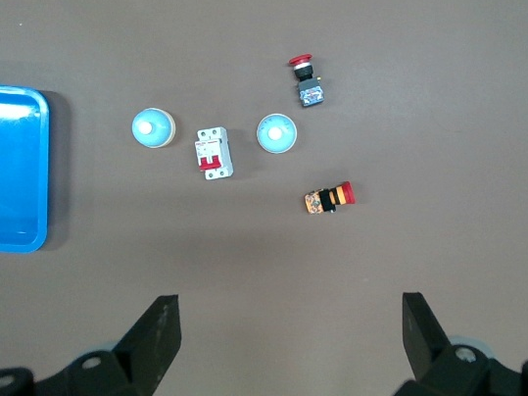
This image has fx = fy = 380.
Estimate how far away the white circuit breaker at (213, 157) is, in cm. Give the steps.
Actual size ≈ 7.5 cm
Edge pixels: (209, 129), (217, 177)
Apparent size = √((217 − 209)² + (177 − 129)²) = 49 px
Depth = focal length × actual size ÷ apparent size = 380 × 7.5 ÷ 49 = 58.2 cm
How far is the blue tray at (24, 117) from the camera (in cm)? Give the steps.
Actual size ≈ 25.8 cm
Edge pixels: (24, 88), (24, 252)
Apparent size = 252 − 88 = 164 px
Depth = focal length × actual size ÷ apparent size = 380 × 25.8 ÷ 164 = 59.8 cm
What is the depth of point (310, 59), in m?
0.59
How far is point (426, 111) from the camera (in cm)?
62.3
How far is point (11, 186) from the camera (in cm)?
62.0
